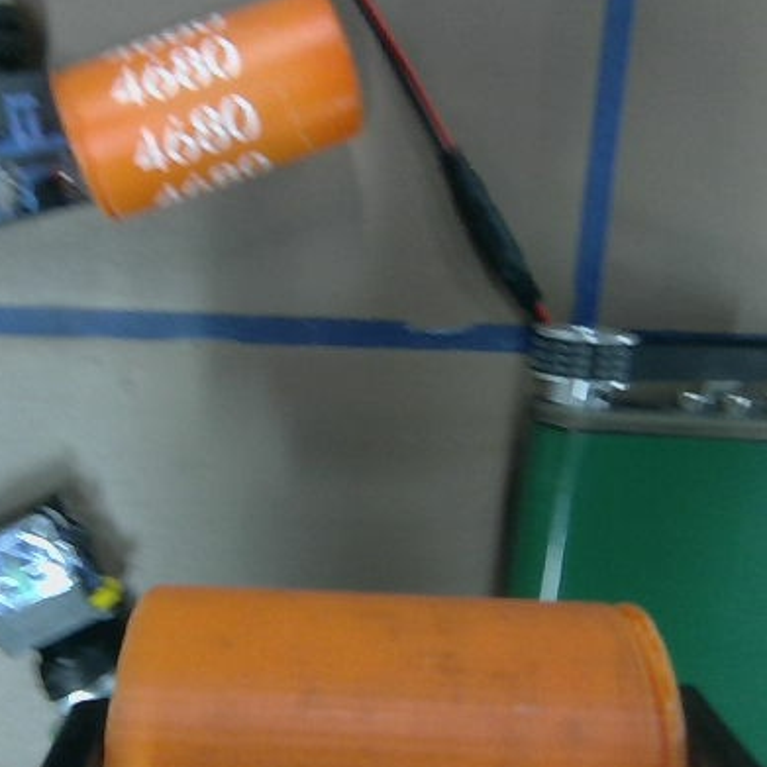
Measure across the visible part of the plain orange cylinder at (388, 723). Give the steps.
True size ≈ 8.3 cm
Endpoints: (108, 723), (681, 723)
Size in the image = 681 - 108 = 573 px
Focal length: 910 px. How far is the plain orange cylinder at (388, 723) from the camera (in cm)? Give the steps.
Distance from the camera = focal length × true size / size in the image = 910 × 8.3 / 573 = 13.2 cm
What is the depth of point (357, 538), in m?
0.326
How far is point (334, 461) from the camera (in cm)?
32.0
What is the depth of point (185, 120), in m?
0.250
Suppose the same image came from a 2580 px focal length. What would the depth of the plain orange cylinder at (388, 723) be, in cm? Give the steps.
Distance from the camera = focal length × true size / size in the image = 2580 × 8.3 / 573 = 37.4 cm
